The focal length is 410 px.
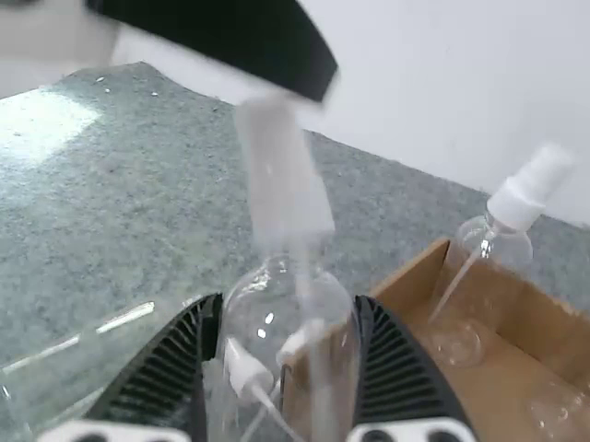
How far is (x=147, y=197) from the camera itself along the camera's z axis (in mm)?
378

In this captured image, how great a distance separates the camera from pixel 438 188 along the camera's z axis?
436 mm

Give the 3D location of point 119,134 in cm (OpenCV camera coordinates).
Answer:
(-20.4, -9.7, 46.3)

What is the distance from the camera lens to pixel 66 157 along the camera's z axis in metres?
0.424

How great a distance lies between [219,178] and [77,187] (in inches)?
5.05

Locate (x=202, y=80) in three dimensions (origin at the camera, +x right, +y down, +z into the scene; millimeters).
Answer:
(-142, -199, 586)

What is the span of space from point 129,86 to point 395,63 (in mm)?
357

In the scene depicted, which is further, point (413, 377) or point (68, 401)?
point (68, 401)

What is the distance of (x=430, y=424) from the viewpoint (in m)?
0.074

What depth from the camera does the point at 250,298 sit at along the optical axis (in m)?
0.131

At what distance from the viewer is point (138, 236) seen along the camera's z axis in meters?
0.337

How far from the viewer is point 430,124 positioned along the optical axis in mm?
447

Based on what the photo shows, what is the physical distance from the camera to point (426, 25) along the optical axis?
405 mm

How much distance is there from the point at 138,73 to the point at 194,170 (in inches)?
10.80

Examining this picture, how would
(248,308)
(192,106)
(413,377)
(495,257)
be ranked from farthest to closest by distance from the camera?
(192,106) > (495,257) > (248,308) > (413,377)

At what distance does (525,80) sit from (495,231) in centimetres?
23.6

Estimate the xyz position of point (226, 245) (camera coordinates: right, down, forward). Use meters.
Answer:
(-0.062, 0.019, 0.335)

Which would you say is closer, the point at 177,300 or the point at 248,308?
the point at 248,308

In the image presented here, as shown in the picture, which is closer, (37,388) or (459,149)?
(37,388)

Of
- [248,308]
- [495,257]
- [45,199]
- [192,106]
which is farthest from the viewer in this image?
[192,106]

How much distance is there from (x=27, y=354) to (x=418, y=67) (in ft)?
1.353

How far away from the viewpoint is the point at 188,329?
0.365 feet

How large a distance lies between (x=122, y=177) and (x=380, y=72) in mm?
288
